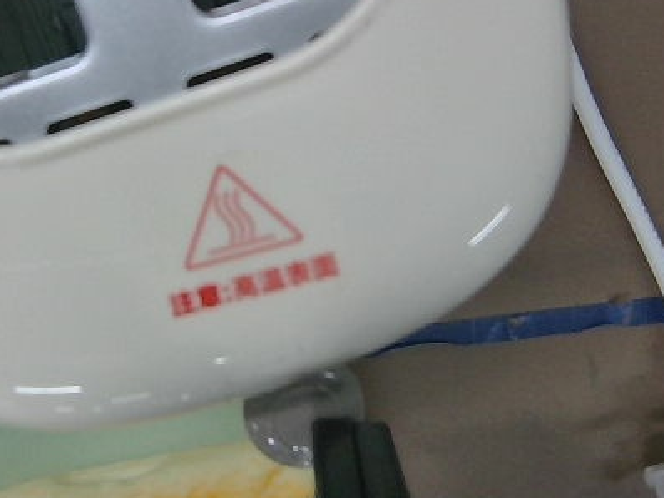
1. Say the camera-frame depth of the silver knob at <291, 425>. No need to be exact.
15 centimetres.
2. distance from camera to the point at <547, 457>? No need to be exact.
30 centimetres.
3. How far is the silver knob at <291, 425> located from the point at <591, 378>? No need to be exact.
18 centimetres.
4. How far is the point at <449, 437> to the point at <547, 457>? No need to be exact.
4 centimetres.
